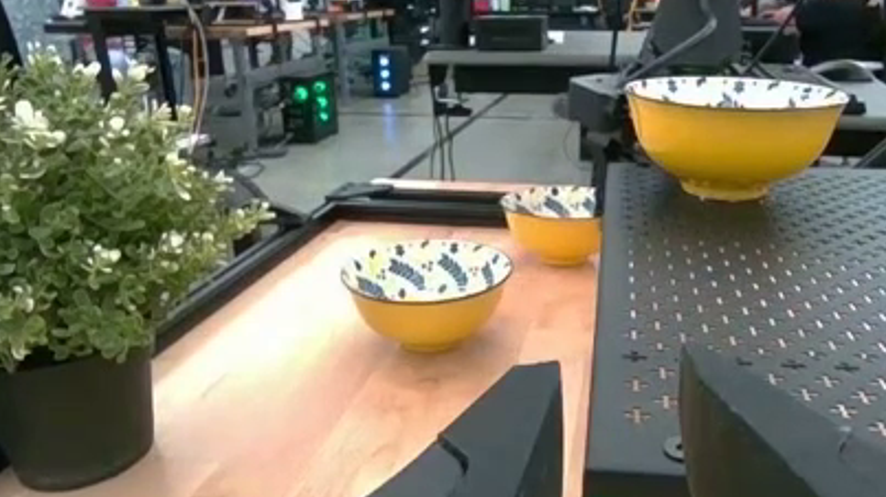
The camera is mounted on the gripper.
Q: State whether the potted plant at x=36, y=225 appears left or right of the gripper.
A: left
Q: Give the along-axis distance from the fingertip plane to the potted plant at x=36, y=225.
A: 0.180 meters
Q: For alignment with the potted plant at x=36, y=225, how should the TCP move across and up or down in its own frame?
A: left: 0.222 meters, down: 0.036 meters
